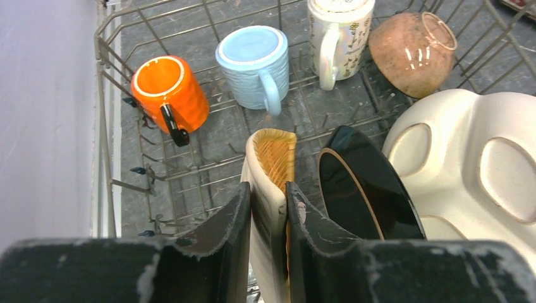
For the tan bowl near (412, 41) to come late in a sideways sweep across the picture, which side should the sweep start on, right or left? Left.
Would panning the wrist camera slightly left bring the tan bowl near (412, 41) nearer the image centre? No.
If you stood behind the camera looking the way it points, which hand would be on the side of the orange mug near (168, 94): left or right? Left.
